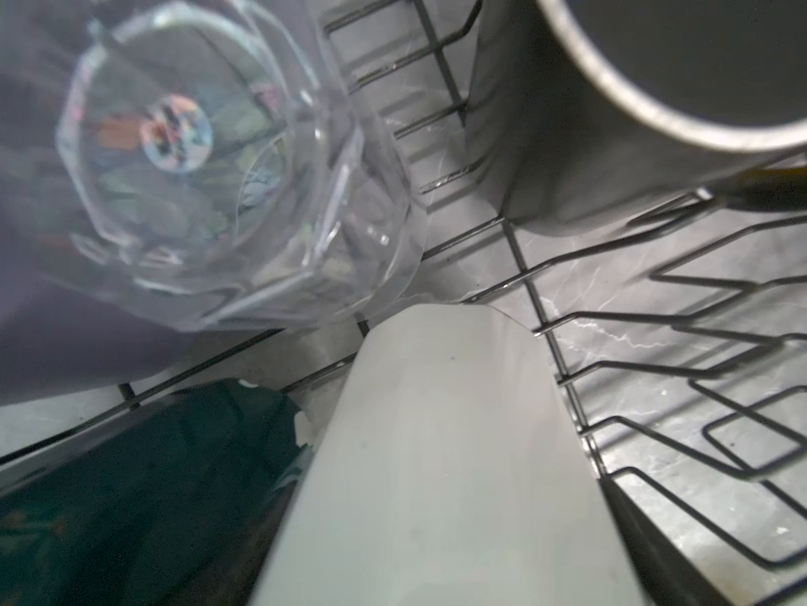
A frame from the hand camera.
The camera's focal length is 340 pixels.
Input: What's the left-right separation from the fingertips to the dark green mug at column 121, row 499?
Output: The TCP must translate sideways to align with the dark green mug at column 121, row 499, by 0.082 m to the left.
